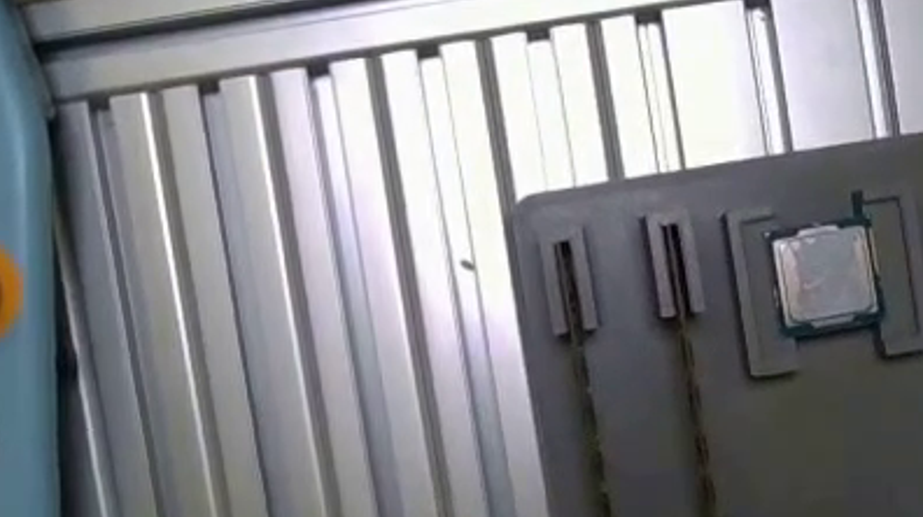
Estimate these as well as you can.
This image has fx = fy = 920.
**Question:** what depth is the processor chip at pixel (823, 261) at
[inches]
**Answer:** Around 12 in.

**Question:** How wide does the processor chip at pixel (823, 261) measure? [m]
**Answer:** Around 0.03 m across.

